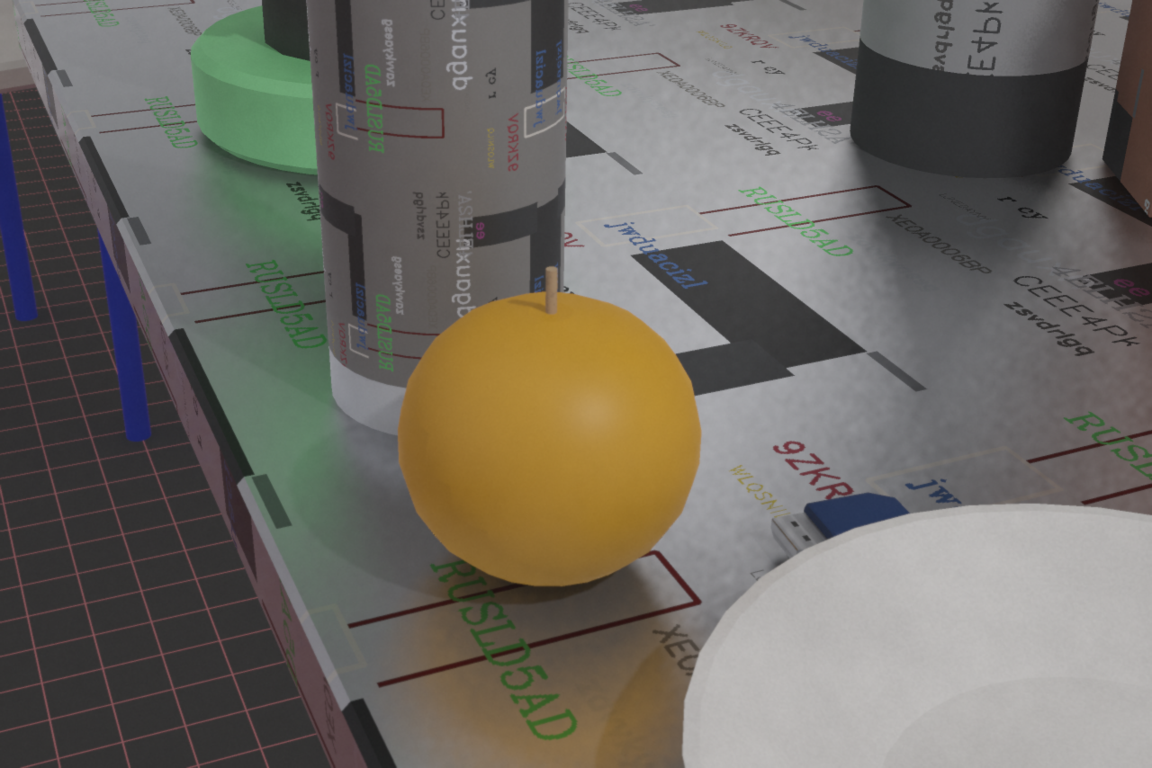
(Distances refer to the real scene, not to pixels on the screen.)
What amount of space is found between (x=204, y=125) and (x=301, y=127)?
0.185ft

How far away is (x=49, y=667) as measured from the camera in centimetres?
142.3

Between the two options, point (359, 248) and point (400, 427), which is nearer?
point (400, 427)

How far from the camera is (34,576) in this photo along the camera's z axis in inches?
60.94

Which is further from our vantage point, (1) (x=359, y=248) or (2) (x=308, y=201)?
(2) (x=308, y=201)

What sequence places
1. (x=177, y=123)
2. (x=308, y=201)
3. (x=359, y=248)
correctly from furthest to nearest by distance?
(x=177, y=123) > (x=308, y=201) > (x=359, y=248)

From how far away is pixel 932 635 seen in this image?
1.062ft

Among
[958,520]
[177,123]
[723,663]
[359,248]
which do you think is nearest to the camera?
[723,663]

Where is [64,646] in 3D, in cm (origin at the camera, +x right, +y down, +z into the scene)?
(-48.0, 24.6, 145.1)

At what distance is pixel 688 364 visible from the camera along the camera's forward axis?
0.45m

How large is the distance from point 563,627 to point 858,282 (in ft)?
0.68

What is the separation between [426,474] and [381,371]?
0.08 m

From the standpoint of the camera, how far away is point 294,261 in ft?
1.67

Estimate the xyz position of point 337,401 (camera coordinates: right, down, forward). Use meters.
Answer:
(-0.066, 0.005, 0.425)

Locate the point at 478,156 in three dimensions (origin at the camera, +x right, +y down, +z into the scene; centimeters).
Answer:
(-2.4, -5.5, 37.4)

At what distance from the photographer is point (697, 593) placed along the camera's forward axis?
0.35 metres

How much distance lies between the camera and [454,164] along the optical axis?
37.3cm

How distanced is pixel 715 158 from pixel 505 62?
24.7cm

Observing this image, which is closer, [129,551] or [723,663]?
[723,663]

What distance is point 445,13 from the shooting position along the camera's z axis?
356 millimetres

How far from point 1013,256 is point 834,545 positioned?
0.23 m

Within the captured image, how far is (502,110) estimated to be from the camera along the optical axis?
0.37 metres

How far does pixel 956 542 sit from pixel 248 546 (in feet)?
0.57
